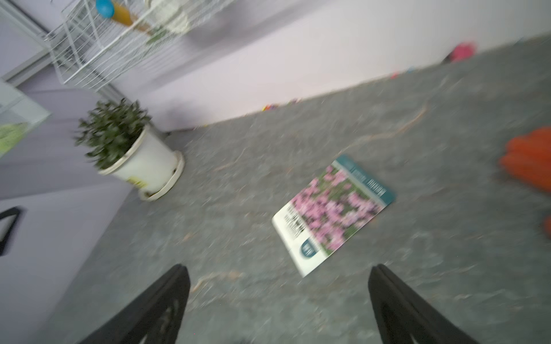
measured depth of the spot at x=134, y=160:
51 cm
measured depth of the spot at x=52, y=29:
56 cm
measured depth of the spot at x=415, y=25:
35 cm
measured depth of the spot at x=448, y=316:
20 cm
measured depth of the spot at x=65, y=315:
49 cm
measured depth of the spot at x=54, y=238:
57 cm
